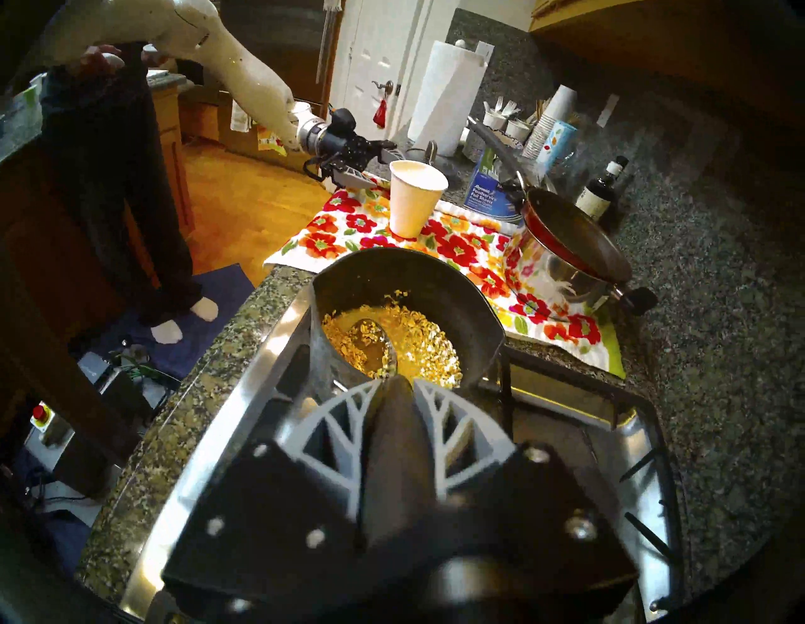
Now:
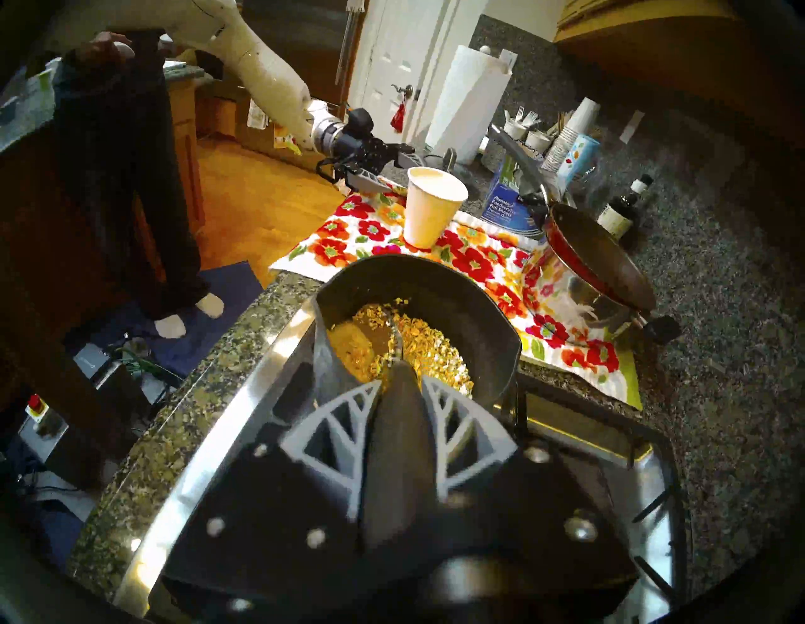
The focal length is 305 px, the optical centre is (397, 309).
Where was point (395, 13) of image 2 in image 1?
[372, 11]
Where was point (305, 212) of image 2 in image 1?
[293, 212]
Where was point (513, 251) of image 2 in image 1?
[496, 236]
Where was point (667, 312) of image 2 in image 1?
[645, 285]
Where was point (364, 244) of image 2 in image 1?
[353, 236]
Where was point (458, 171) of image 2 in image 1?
[441, 163]
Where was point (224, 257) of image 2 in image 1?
[216, 261]
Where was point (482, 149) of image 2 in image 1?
[463, 140]
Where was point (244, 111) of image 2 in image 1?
[226, 115]
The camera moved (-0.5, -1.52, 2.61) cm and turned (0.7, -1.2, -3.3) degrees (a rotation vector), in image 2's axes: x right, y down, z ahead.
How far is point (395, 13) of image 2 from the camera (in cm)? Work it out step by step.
In image 1: (372, 11)
Lens distortion: too large to triangulate
Depth by eye ~ 141.8 cm
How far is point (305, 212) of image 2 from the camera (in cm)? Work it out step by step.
In image 1: (293, 212)
Lens distortion: small
Without the rotation = (293, 212) rotated by (-0.7, 1.2, 3.3) degrees = (306, 211)
Disparity in x = 306 - 305 = 1 px, too small to triangulate
Depth by eye ~ 205.9 cm
